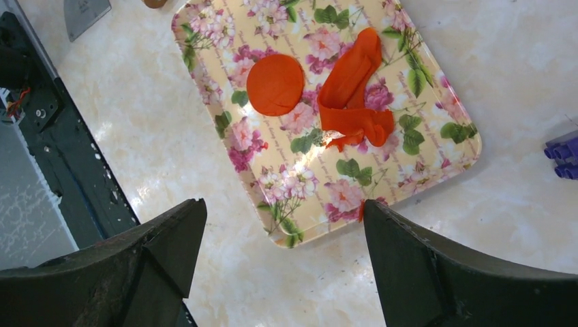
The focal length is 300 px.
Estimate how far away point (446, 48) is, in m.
0.254
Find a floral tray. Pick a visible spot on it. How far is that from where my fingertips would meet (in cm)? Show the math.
Where the fingertips would meet: at (281, 206), depth ≈ 14.9 cm
Floral tray: at (307, 182), depth ≈ 30.1 cm
Ahead = object depth − fingertip depth = 30.1 − 14.9 = 15.2 cm
Right of the fingertips ≈ 2.3 cm
Down from the fingertips ≈ -0.4 cm
Distance = √(ahead² + right² + down²) = √(15.2² + 2.3² + (-0.4)²) = 15.4 cm
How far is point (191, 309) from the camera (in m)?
0.368
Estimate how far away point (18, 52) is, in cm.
43.4
